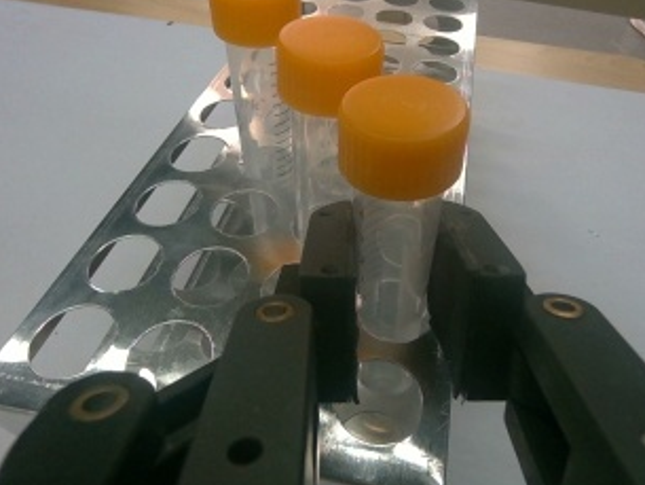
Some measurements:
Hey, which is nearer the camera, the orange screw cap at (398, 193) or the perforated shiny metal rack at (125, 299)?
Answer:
The orange screw cap
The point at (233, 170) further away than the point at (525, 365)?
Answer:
Yes
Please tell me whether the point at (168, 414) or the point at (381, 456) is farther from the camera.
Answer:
The point at (381, 456)
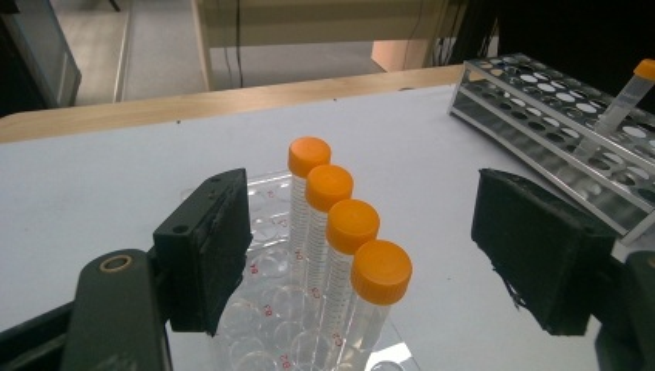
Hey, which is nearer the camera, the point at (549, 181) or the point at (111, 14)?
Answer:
The point at (549, 181)
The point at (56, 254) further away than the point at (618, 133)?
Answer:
No
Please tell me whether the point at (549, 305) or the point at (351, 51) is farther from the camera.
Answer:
The point at (351, 51)
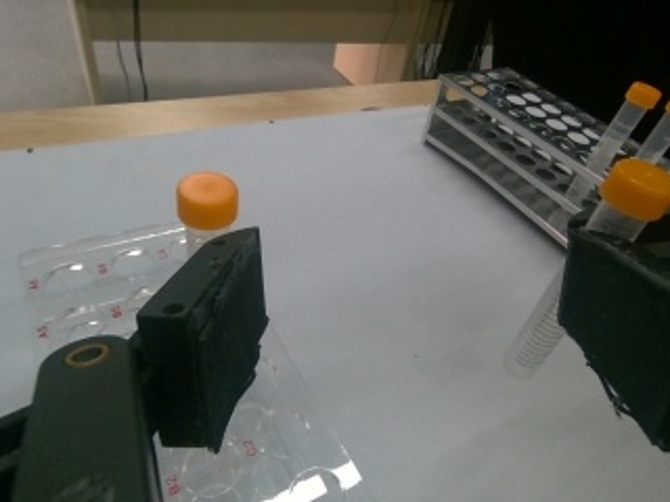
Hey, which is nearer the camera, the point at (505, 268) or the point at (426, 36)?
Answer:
The point at (505, 268)
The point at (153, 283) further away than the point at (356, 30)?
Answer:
No
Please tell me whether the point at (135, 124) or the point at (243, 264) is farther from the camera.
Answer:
The point at (135, 124)
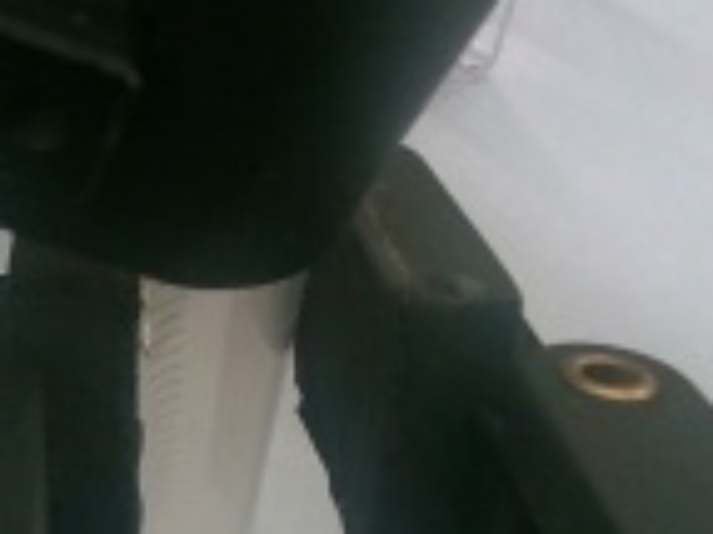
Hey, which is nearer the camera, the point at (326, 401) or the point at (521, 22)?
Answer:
The point at (326, 401)
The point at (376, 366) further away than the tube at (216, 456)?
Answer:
No
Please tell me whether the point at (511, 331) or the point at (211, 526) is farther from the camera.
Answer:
The point at (211, 526)
